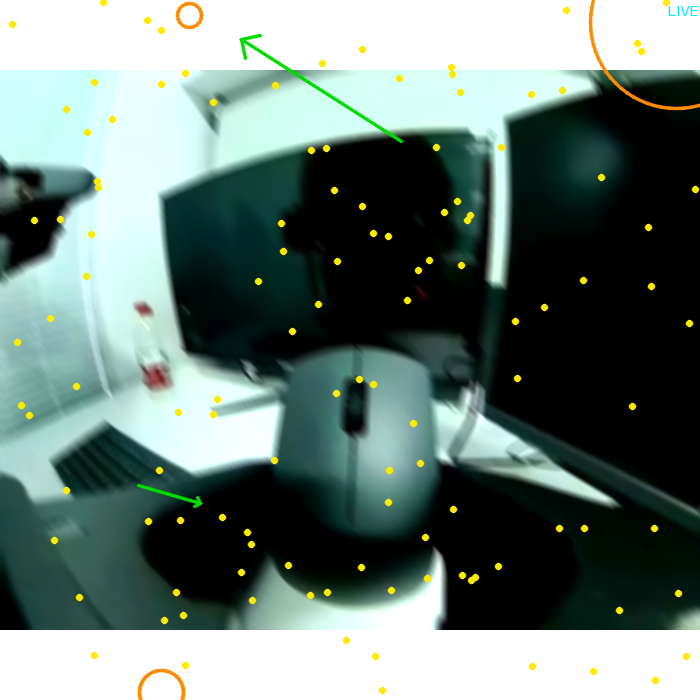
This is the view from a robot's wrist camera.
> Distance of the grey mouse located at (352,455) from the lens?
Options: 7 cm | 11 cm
7 cm
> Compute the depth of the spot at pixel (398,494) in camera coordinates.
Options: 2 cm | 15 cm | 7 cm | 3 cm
7 cm
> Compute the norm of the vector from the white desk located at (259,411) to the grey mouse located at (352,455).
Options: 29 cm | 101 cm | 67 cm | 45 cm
45 cm
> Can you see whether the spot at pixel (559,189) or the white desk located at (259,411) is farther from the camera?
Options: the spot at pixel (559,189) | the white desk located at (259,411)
the white desk located at (259,411)
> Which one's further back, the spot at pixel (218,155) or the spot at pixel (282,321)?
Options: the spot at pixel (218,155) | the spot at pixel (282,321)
the spot at pixel (218,155)
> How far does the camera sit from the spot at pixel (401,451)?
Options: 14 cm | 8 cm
8 cm
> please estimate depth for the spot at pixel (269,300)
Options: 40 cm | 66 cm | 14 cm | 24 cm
40 cm
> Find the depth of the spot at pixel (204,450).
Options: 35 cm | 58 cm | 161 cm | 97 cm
35 cm
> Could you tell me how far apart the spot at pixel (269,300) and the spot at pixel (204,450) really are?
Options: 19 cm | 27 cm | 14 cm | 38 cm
27 cm
